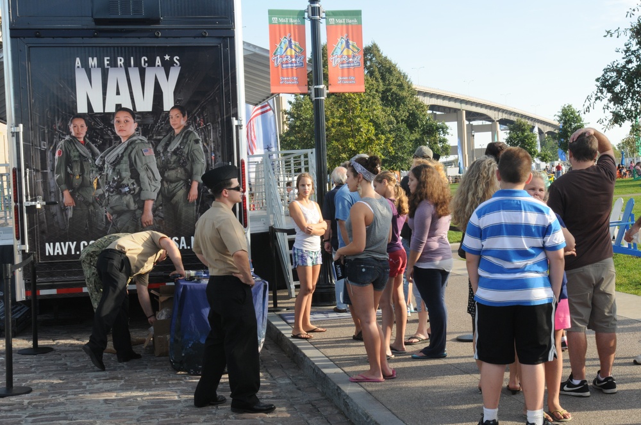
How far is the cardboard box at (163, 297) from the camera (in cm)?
791.8
